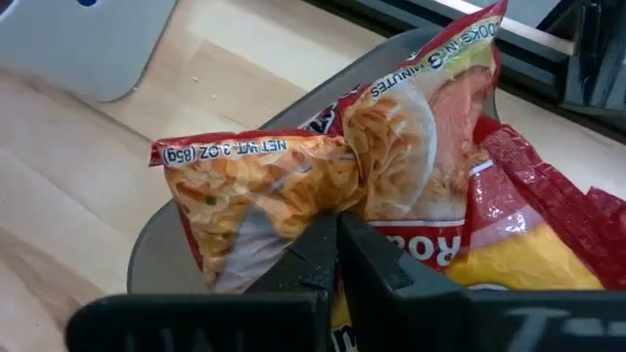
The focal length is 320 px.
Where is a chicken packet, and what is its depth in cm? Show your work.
Location: (255, 180)
Opposite edges: (183, 223), (347, 145)
Span in pixels = sqrt((347 - 183)^2 + (223 - 145)^2) = 182 px
True span ≈ 5.5 cm
Depth = focal length * true span / span in pixels = 320 * 5.5 / 182 = 9.7 cm
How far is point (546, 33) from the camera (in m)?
0.16
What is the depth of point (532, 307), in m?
0.04
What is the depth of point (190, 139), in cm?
9.4
